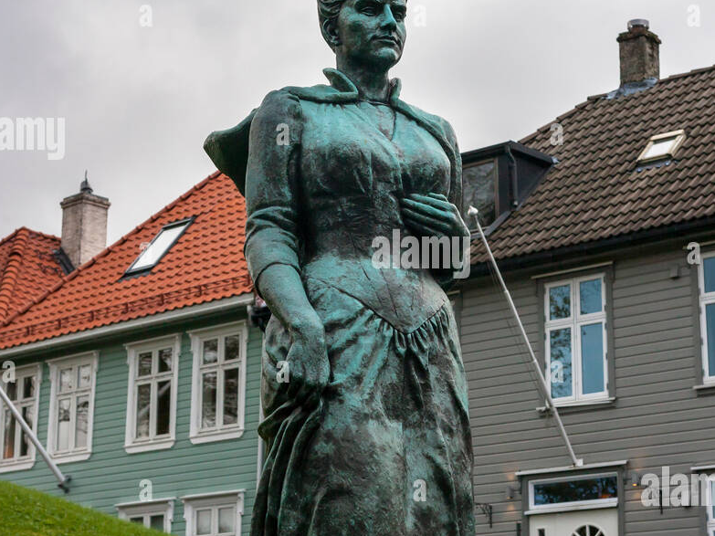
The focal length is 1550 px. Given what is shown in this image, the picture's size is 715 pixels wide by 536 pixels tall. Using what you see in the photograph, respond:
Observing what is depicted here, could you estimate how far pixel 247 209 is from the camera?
5.36 m

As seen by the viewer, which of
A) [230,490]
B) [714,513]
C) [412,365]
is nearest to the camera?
[412,365]

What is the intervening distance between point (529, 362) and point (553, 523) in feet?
8.86

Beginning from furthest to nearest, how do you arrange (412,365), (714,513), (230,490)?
1. (230,490)
2. (714,513)
3. (412,365)

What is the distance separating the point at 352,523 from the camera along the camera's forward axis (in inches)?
185

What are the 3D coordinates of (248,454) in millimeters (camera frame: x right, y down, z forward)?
(-2051, 3518, 29330)

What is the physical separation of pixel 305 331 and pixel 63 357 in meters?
29.8

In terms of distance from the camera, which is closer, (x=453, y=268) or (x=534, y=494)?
(x=453, y=268)

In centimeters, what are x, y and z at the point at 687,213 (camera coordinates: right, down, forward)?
(509, -85, 2380)

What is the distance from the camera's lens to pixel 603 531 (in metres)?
24.1

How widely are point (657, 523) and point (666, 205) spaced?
501 centimetres

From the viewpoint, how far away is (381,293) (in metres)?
5.07

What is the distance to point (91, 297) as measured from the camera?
34355mm

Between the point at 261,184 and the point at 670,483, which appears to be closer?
the point at 261,184

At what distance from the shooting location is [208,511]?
30.1m

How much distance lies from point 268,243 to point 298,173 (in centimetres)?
31

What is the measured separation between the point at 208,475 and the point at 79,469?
4030 millimetres

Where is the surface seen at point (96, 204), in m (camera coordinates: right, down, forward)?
(-6.77, -1.63, 40.57)

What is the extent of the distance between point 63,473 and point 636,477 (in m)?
14.0

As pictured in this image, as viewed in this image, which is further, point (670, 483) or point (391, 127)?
point (670, 483)

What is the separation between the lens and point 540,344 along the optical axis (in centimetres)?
2561

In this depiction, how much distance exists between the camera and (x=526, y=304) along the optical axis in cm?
2593

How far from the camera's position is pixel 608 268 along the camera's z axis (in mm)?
24953
